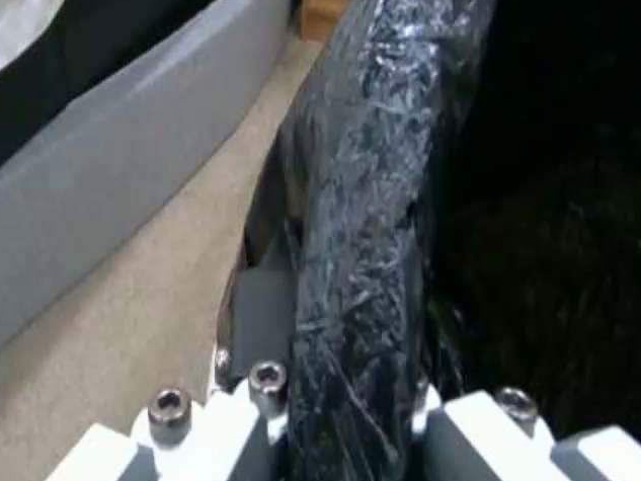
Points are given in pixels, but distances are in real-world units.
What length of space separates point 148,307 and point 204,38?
0.35 meters

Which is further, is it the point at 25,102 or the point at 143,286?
the point at 143,286

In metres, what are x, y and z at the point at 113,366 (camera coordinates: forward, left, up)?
(0.608, 0.265, -0.121)

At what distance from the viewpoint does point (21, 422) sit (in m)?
0.54

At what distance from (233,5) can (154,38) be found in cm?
18.4

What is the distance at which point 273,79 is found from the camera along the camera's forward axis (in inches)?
42.56

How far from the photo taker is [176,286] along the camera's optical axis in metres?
0.70

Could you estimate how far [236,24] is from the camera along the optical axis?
0.88m

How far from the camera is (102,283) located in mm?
689

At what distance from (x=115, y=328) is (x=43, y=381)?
10.4cm

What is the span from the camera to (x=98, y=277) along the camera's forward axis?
0.69m

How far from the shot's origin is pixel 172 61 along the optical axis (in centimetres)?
74.8

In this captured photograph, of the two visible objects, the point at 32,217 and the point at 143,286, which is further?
the point at 143,286

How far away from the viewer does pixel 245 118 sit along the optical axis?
97.6 cm

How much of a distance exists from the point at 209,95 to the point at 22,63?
1.140 ft

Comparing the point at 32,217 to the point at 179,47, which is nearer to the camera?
the point at 32,217

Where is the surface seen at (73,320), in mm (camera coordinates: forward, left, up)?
(642, 338, -82)
